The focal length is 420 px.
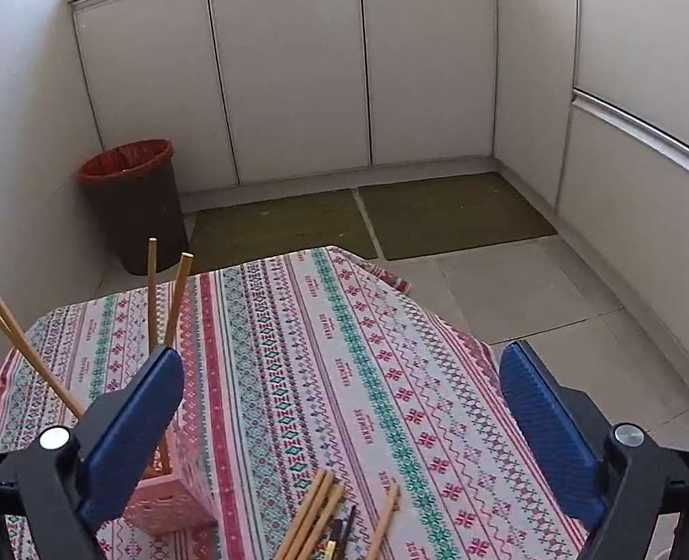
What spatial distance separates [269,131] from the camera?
3.733ft

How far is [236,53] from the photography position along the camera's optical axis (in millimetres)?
982

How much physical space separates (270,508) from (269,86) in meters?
1.036

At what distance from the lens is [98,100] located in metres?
0.983

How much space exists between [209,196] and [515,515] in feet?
3.910

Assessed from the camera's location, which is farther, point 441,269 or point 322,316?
point 441,269

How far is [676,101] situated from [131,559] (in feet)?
3.079

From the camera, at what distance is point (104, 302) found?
541 millimetres

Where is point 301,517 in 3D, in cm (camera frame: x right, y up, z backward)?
(-3.5, -19.8, -31.0)

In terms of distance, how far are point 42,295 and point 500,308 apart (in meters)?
0.990

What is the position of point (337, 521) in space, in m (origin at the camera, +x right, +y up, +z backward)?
(-0.005, -0.200, -0.308)

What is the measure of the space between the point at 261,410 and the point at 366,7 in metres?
1.017

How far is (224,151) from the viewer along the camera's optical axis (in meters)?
1.154

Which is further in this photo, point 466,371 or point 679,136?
point 679,136

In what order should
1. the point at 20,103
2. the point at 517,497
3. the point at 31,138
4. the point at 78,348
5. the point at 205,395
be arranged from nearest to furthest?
1. the point at 517,497
2. the point at 205,395
3. the point at 78,348
4. the point at 20,103
5. the point at 31,138

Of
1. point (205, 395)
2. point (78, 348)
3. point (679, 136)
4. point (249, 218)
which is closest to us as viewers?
point (205, 395)

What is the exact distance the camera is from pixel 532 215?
1.130 meters

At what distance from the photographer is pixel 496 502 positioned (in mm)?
308

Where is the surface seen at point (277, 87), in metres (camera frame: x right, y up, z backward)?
(-0.186, 0.523, -1.059)

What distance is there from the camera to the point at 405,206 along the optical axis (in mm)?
1224

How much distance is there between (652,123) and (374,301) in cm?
59.7

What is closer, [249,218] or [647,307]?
[647,307]

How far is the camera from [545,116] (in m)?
0.923
